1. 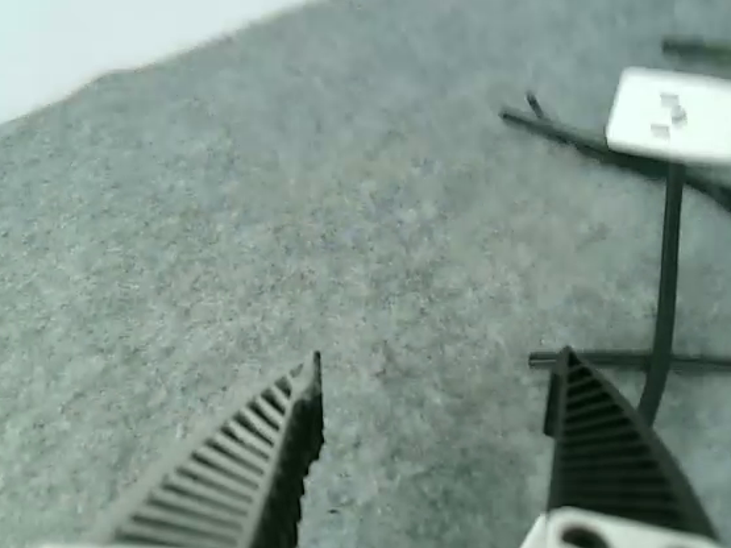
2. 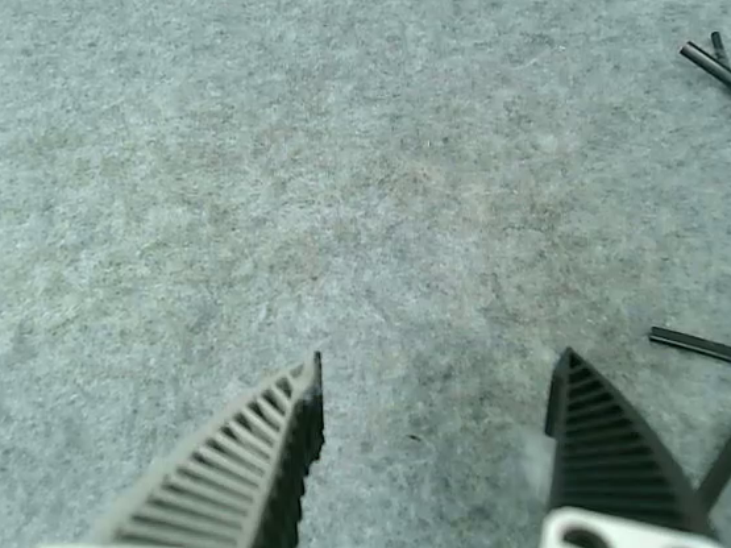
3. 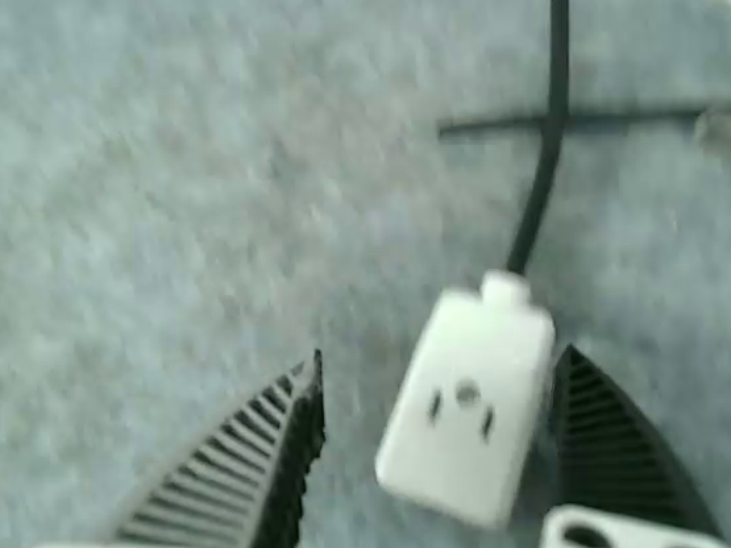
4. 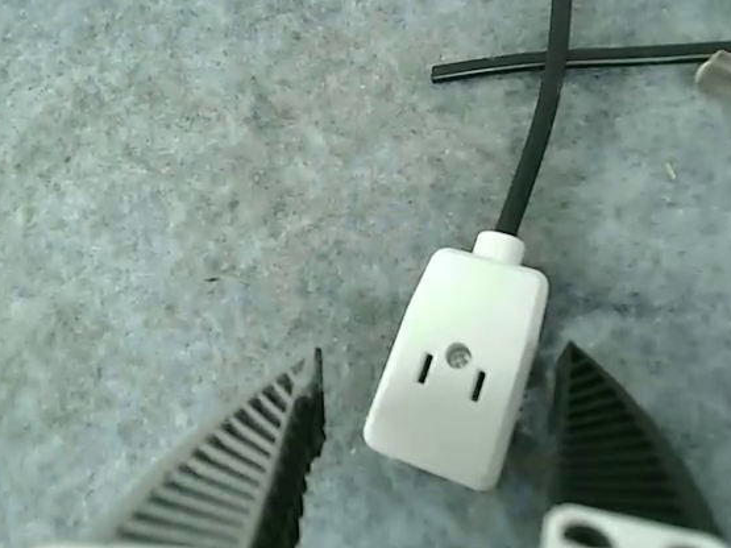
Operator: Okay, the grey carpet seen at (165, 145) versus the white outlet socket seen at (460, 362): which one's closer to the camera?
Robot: The white outlet socket
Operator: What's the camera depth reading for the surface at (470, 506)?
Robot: 13.9 centimetres
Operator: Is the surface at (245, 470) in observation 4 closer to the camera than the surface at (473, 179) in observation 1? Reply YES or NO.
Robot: YES
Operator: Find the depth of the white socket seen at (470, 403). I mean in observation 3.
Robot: 12.9 centimetres
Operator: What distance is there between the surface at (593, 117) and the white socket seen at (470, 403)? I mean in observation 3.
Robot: 8.9 centimetres
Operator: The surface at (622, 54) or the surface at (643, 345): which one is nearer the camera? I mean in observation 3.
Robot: The surface at (643, 345)
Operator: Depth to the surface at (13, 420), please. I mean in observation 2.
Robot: 21.2 centimetres
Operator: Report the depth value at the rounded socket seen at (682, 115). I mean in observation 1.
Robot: 22.4 centimetres
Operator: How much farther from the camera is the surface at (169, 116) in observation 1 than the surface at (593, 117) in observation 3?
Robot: 20.2 centimetres
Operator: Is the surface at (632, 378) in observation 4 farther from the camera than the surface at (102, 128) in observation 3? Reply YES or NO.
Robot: NO
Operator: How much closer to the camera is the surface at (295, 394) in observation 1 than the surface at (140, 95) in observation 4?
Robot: 7.9 centimetres
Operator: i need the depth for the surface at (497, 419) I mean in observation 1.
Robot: 19.4 centimetres
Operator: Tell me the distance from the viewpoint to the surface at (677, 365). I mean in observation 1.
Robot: 18.7 centimetres
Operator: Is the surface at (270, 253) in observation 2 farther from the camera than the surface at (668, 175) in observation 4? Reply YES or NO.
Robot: YES
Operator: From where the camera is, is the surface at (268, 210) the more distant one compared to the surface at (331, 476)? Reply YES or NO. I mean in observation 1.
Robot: YES
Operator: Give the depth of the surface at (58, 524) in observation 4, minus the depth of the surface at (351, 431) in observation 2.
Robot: -3.0 centimetres
